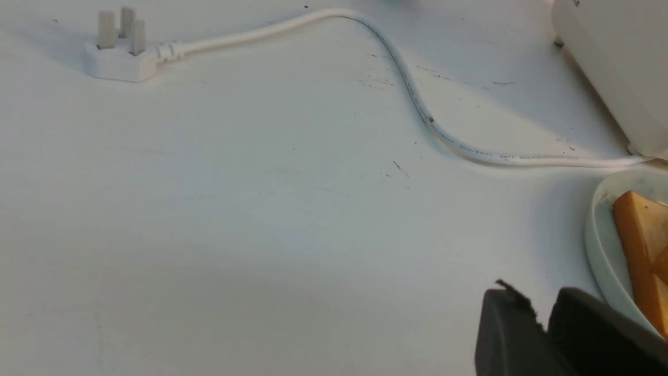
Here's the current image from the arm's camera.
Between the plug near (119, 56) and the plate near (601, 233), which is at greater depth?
The plate.
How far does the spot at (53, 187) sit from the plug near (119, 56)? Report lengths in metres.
0.093 metres.
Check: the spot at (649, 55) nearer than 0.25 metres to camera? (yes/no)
No.
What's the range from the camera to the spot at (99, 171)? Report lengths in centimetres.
24.8 centimetres.
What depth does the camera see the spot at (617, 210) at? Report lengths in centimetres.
35.1 centimetres.
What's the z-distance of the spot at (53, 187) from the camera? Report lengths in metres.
0.234 metres.
